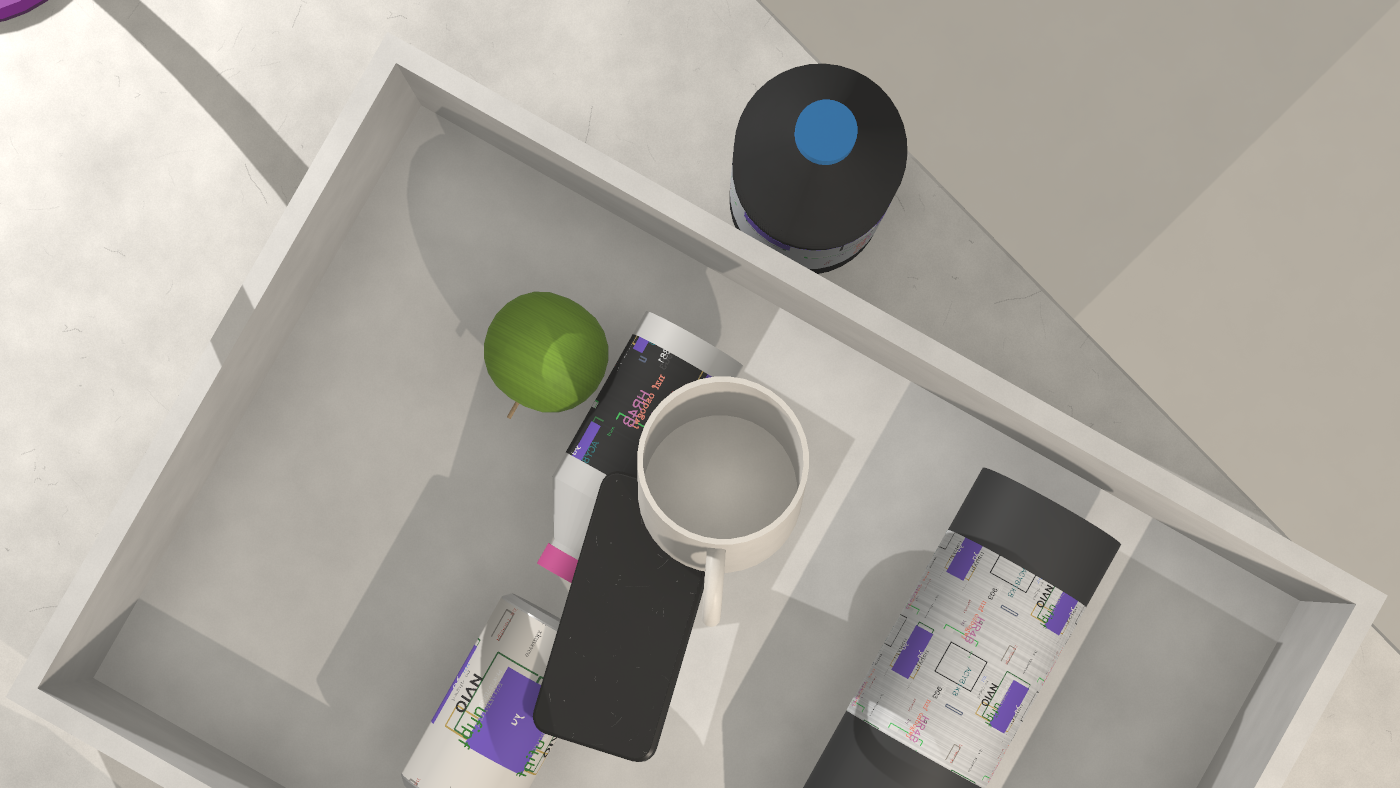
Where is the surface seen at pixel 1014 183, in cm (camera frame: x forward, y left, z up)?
(292.6, -26.6, 17.8)

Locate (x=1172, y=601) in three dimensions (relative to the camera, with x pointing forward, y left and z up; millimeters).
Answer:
(1964, -269, -118)

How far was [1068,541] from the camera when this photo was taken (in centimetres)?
188.0

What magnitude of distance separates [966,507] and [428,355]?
320 millimetres

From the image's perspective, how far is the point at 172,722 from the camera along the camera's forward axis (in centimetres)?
196.0

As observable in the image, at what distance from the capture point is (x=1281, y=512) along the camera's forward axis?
114.65 inches

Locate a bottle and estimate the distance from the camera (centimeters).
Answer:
[816, 164], 168.5 centimeters

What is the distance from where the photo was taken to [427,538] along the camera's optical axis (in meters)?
1.966

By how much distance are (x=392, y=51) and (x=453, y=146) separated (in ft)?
0.561

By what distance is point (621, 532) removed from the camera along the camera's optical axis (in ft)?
6.194

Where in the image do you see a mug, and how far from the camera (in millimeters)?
(721,478), 1875 millimeters

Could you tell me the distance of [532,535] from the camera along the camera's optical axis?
1966 millimetres

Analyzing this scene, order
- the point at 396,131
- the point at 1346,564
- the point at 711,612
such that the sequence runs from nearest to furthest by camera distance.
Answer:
the point at 711,612 → the point at 396,131 → the point at 1346,564

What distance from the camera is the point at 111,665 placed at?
1.962 m

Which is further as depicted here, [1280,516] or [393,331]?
[1280,516]

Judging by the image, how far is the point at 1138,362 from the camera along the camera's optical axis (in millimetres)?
2918

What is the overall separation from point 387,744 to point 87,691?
17.6 cm

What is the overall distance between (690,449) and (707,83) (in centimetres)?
23.3

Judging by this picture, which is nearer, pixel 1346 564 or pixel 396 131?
pixel 396 131
